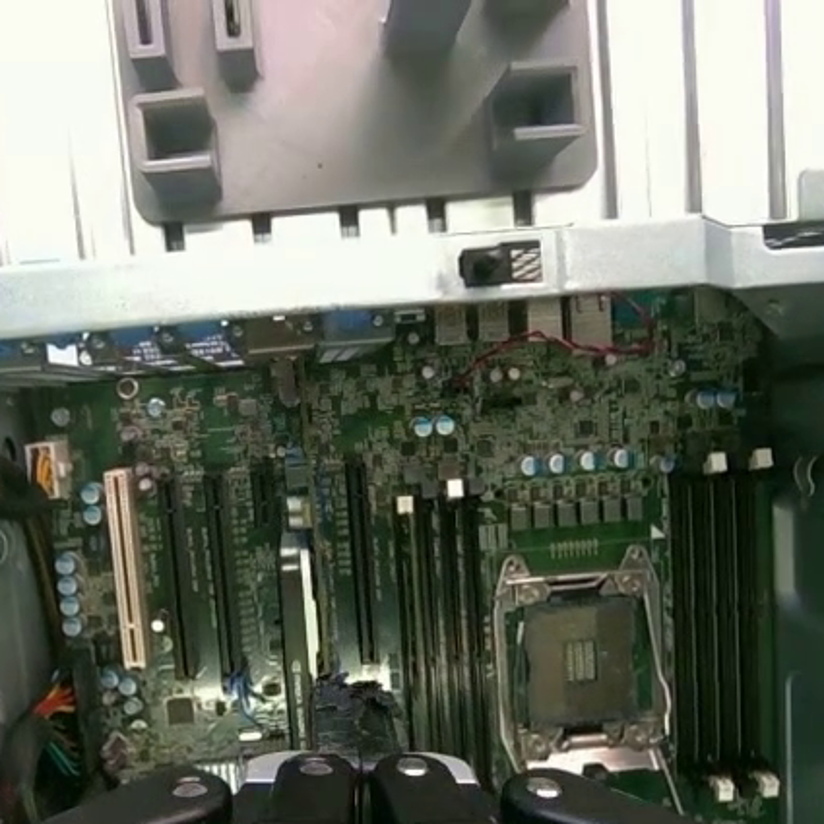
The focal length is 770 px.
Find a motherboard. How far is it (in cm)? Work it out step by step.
Position in the image: (460, 532)
Edge pixels: (56, 585), (769, 567)
Size in pixels = sqrt((769 - 56)^2 + (585 - 567)^2) = 713 px
Real size: about 31.9 cm
Depth = focal length * real size / size in pixels = 770 * 31.9 / 713 = 34.5 cm
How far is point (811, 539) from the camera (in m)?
0.323
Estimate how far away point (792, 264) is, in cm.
20.0
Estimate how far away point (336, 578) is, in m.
0.340
